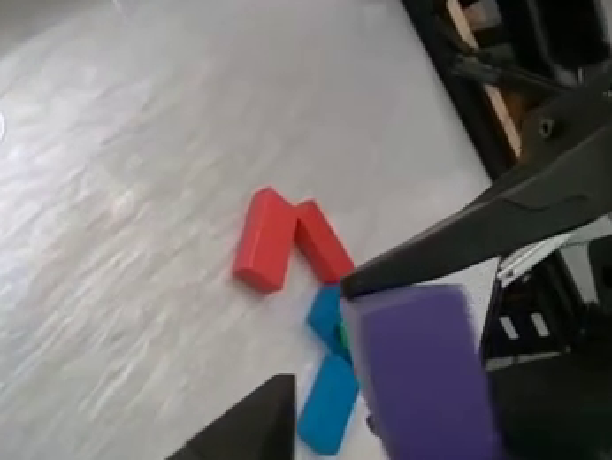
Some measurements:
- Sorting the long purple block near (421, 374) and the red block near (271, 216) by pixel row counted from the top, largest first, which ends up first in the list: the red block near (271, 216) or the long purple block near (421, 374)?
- The long purple block
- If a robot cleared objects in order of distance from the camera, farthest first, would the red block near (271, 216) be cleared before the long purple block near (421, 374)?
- Yes
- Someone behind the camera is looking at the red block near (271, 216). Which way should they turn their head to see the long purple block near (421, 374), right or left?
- Right
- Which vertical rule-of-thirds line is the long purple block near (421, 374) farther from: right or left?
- Left
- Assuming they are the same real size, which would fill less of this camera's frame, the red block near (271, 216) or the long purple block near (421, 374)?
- The red block
